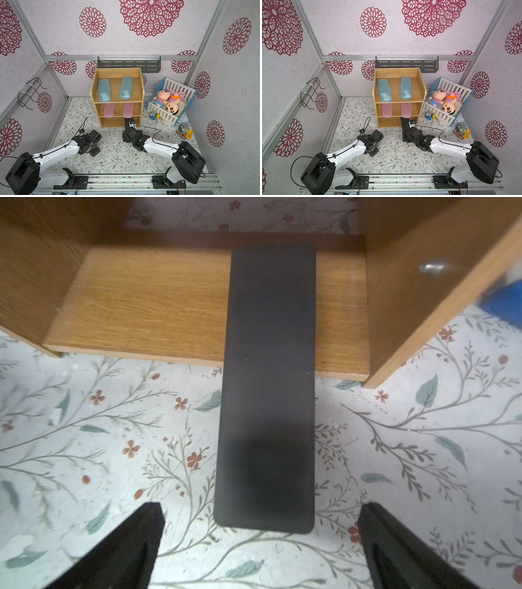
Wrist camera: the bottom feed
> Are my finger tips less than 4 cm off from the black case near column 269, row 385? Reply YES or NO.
NO
